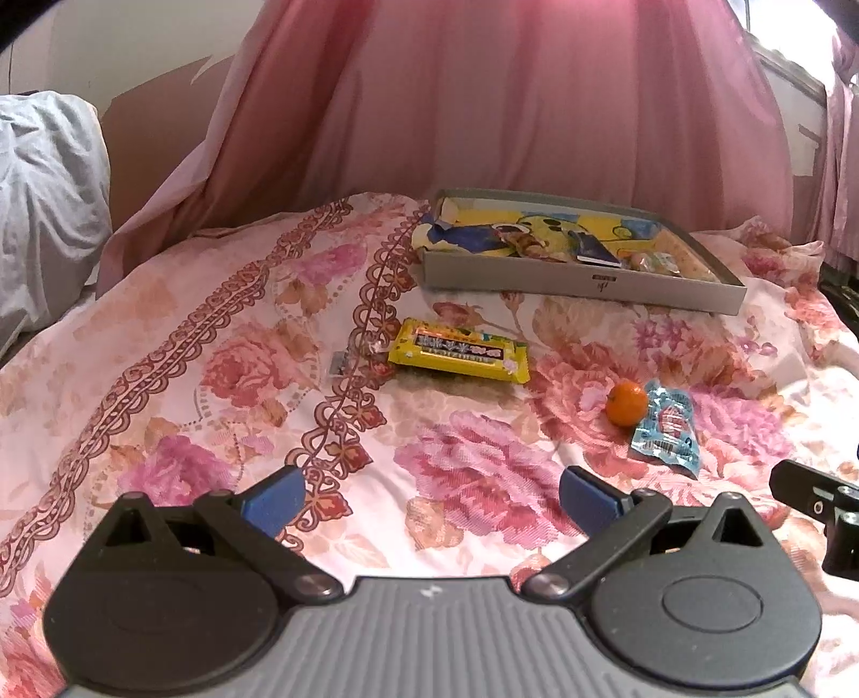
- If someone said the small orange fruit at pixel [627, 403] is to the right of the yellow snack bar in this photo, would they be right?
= yes
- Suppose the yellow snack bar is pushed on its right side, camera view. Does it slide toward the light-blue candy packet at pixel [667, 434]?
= no
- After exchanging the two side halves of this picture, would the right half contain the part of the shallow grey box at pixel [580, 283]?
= no
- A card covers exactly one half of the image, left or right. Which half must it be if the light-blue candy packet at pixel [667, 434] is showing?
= left
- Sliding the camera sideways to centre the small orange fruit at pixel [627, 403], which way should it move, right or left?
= right
